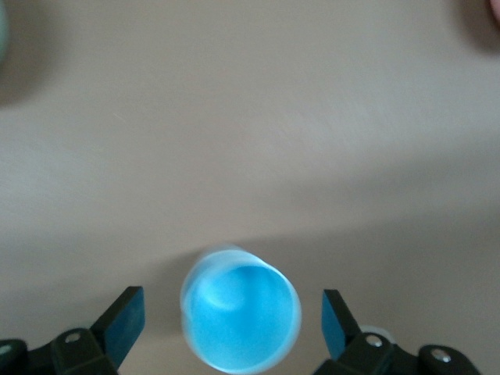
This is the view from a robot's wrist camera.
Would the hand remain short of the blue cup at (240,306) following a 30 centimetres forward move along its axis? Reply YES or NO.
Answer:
NO.
